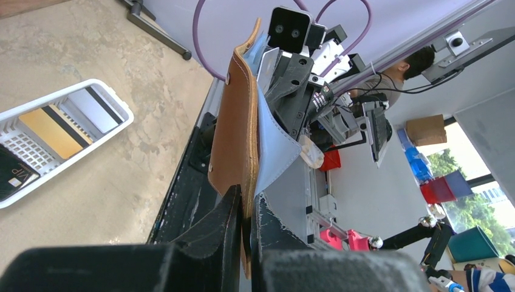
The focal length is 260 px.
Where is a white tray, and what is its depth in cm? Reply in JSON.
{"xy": [119, 108], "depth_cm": 51.1}
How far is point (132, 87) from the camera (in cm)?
60.3
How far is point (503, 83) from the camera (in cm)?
253.0
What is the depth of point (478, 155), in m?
2.496
